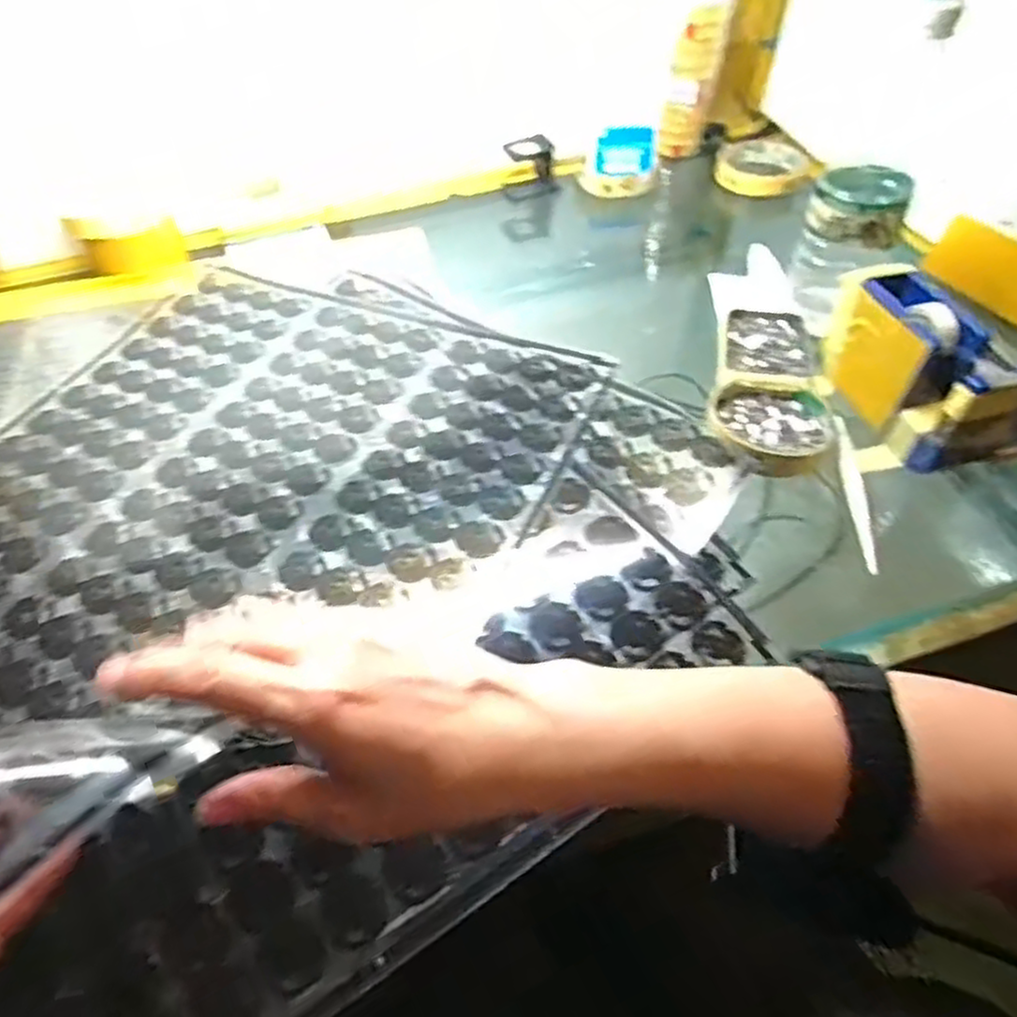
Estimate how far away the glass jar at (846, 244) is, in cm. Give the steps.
Edges: (871, 164), (818, 337)
Real size across the line of sight ≈ 13.5 cm
Size in pixels = √((871 - 818)² + (337 - 164)²) = 181 px
Focal length ≈ 740 px
Distance from the camera = focal length × real size / size in pixels = 740 × 13.5 / 181 = 55.2 cm
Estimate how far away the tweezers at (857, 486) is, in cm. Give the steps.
Edges: (837, 414), (874, 575)
Real size across the line of sight ≈ 10.6 cm
Size in pixels = √((874 - 837)² + (575 - 414)²) = 165 px
Distance from the camera = focal length × real size / size in pixels = 740 × 10.6 / 165 = 47.5 cm
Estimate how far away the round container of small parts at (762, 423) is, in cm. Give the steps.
Edges: (708, 425), (833, 425)
Real size across the line of sight ≈ 8.6 cm
Size in pixels = 833 - 708 = 125 px
Distance from the camera = focal length × real size / size in pixels = 740 × 8.6 / 125 = 50.9 cm
